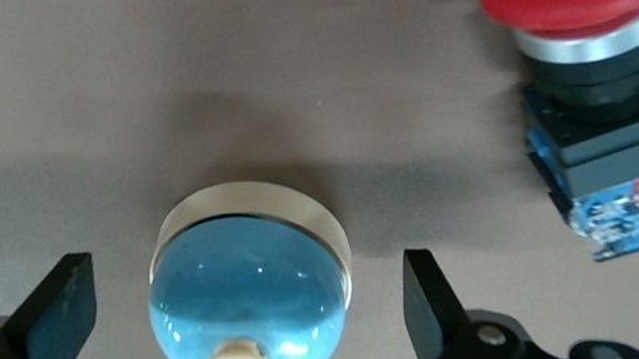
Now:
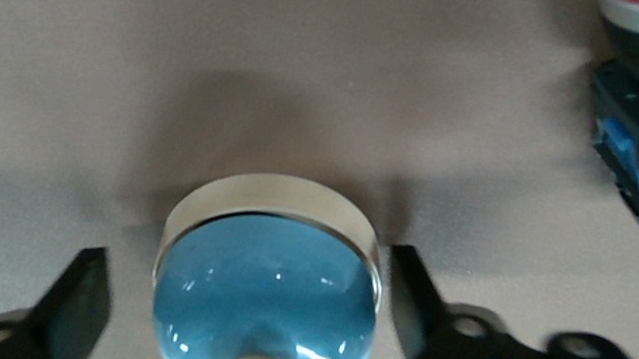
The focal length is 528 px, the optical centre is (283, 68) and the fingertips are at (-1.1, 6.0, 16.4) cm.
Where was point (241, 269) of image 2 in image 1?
[227, 264]
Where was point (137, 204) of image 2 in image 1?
[137, 209]
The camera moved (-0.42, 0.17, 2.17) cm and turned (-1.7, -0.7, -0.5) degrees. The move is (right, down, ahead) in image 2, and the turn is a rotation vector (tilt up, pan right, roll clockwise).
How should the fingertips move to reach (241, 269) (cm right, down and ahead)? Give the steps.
Match in image 1: (227, 264)
Lens distortion: small
With the camera's turn undone = (227, 264) rotated by (1.7, 0.7, 0.5) degrees = (232, 246)
Shift in y = 246 - 269 = -23 px
Pixels from centre = 246 - 68 = 178 px
Depth = (focal length × move down - pixels from centre × move ahead) / shift = (528 × 0.17 - 178 × 2.17) / (-23) = (89.76 - 386.26) / (-23) = -296.5 / (-23) = 12.9 cm
Right of the camera = (x - centre x) × depth / focal length = (241 - 283) × 12.9 / 528 = -1.0 cm
Down from the camera = (y - centre y) × depth / focal length = (269 - 68) × 12.9 / 528 = 4.9 cm
Offset = (right, down, depth) - fingertips = (-1.0, 4.9, 12.9) - (-1.1, 6.0, 16.4) = (0.1, -1.1, -3.5) cm
If I closed now, would that point be between the fingertips? maybe
